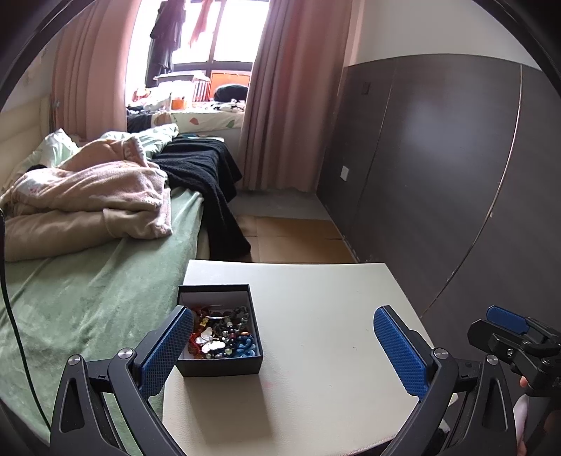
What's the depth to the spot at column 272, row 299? 355 millimetres.
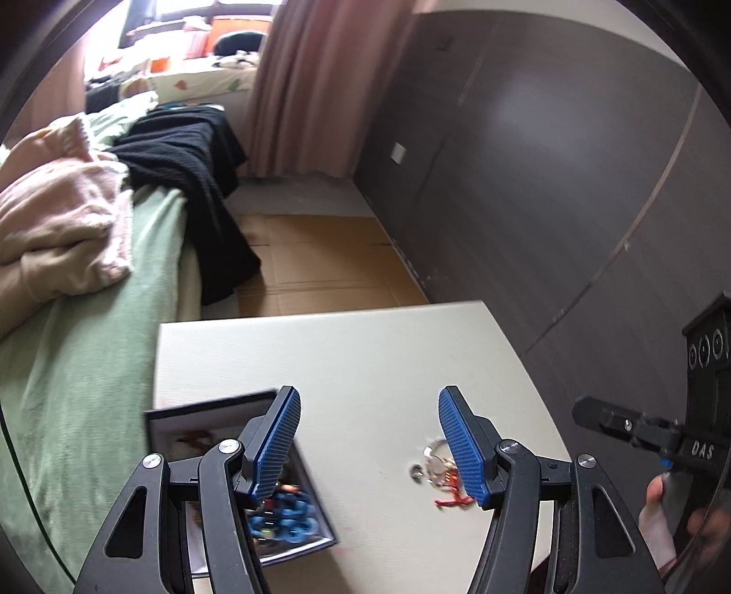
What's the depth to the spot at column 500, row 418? 286 millimetres.
